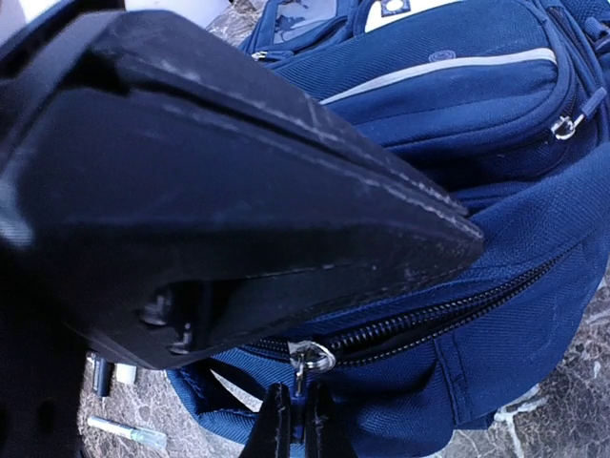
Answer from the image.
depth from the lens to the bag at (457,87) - 10.3 cm
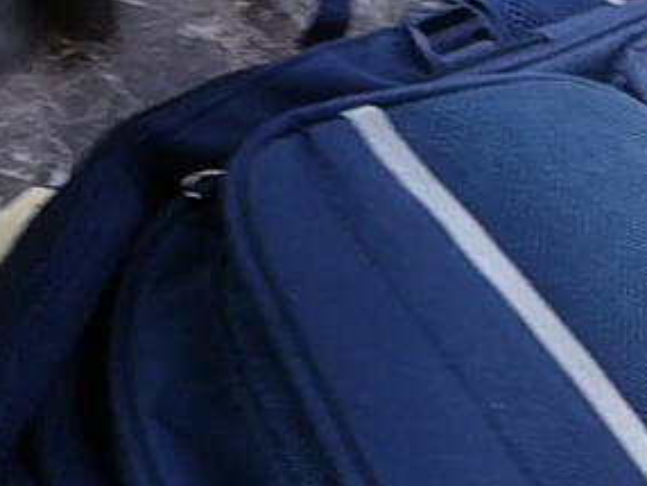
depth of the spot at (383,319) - 15.5 cm
